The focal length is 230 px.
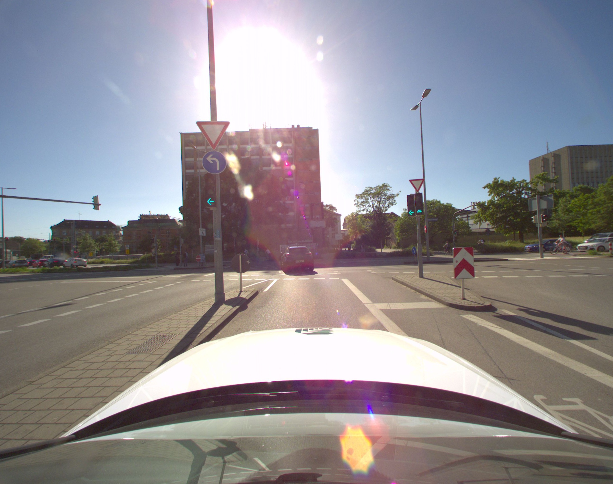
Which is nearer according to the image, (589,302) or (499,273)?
(589,302)

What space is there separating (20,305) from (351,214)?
68.6 m

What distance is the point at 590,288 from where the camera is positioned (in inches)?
257

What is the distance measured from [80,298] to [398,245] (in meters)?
47.2

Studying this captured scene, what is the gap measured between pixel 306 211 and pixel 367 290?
65.4 metres

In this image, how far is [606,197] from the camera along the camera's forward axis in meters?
39.2

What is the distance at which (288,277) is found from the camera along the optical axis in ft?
35.2

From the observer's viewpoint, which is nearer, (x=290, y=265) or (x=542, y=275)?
(x=542, y=275)

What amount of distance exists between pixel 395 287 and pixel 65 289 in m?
14.9

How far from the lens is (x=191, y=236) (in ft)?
126

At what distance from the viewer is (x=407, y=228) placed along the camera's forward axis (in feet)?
123

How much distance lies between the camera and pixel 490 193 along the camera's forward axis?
4298 cm

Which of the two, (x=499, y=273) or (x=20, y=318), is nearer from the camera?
(x=20, y=318)

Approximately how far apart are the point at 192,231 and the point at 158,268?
16.3 meters

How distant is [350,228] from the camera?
238 feet

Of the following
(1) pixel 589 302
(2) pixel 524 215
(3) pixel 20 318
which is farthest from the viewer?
(2) pixel 524 215

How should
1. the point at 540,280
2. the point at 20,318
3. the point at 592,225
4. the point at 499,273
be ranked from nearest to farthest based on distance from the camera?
1. the point at 20,318
2. the point at 540,280
3. the point at 499,273
4. the point at 592,225

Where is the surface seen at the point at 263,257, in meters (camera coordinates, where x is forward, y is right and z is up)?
(41.01, -8.51, -2.98)

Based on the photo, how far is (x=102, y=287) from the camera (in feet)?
34.8

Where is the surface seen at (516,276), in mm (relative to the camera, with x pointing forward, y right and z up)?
(8687, 7782, -1341)

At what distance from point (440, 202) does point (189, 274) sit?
36.3 meters

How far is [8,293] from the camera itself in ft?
34.6

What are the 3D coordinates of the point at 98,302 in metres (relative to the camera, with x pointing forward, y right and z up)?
(7.15, -6.61, -1.91)
